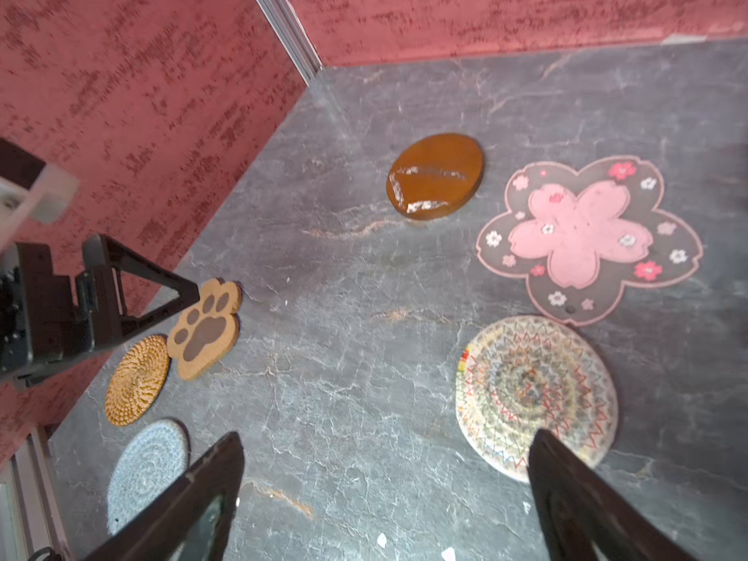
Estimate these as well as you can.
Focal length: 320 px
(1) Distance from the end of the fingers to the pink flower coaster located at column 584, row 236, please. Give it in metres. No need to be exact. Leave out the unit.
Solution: 0.25
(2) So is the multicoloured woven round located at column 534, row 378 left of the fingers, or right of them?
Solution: right
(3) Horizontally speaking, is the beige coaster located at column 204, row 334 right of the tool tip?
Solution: Nope
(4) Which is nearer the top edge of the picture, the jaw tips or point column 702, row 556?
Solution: The jaw tips
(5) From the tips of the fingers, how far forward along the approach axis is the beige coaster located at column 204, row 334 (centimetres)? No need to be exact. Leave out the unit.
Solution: 26
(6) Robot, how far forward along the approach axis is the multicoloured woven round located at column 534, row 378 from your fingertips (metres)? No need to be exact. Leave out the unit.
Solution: 0.11
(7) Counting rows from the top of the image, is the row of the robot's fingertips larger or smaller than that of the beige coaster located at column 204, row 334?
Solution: Larger
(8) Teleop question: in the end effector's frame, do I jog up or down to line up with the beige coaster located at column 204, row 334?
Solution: down
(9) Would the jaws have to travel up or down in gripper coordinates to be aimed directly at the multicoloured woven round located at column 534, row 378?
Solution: down
